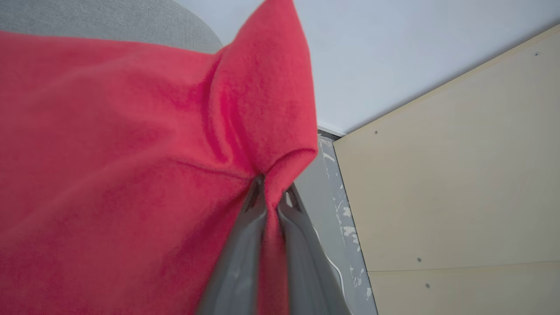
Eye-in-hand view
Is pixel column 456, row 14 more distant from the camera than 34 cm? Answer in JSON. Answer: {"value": true}
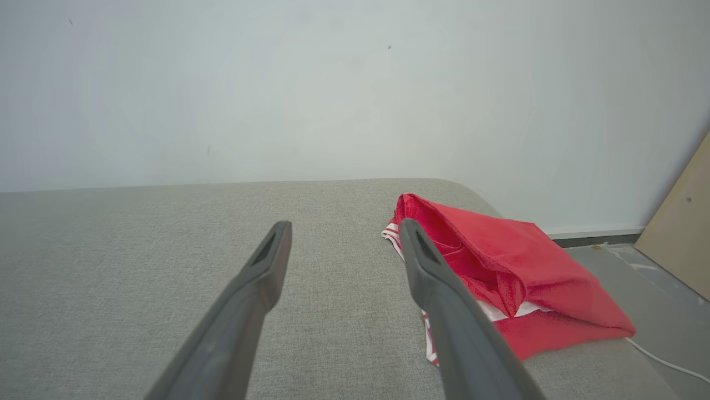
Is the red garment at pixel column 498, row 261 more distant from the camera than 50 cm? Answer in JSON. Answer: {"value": false}
